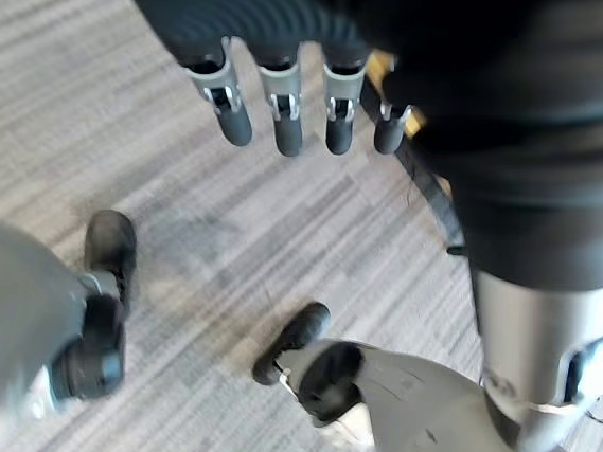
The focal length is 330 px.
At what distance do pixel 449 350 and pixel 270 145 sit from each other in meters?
0.670

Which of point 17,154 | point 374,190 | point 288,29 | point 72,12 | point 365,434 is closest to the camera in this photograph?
point 288,29

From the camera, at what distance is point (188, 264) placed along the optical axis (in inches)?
24.18

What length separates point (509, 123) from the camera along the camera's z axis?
57 mm

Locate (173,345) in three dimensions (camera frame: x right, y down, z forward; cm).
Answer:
(-22.4, 21.1, 58.8)

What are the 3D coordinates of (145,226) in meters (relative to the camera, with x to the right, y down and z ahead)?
(-0.270, 0.001, 0.598)

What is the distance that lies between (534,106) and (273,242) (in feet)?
2.086

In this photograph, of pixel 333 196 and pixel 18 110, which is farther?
pixel 333 196

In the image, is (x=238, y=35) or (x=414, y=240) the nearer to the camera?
(x=238, y=35)

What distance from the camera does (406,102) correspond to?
0.225 ft

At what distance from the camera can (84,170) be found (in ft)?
1.900

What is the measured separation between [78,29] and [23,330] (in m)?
0.567

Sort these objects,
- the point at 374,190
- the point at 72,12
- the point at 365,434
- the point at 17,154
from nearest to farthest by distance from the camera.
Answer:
the point at 365,434
the point at 17,154
the point at 72,12
the point at 374,190

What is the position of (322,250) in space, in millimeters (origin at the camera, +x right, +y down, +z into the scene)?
(47, 54, 715)

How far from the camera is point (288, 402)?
0.646 m

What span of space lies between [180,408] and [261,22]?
0.653 metres

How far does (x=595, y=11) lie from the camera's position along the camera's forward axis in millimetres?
43

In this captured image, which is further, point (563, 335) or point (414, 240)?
point (414, 240)

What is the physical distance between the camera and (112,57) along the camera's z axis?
62.0cm

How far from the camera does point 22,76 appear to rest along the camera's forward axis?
56.7 cm

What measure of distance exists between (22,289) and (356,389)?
0.991 ft

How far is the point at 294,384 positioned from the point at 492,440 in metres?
0.281

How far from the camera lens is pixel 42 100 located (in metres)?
0.573
